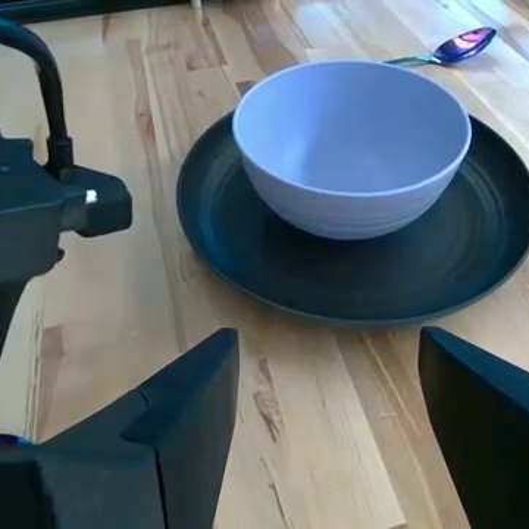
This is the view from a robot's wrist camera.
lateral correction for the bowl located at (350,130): right
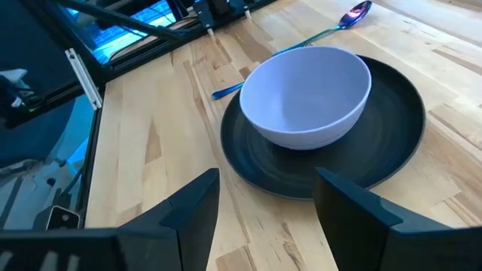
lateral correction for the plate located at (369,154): right
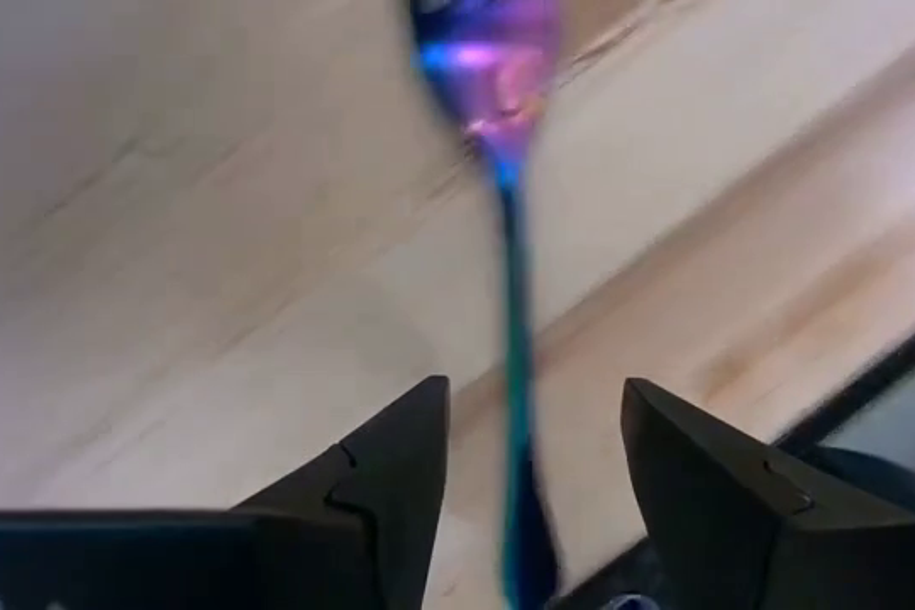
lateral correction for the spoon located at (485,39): left
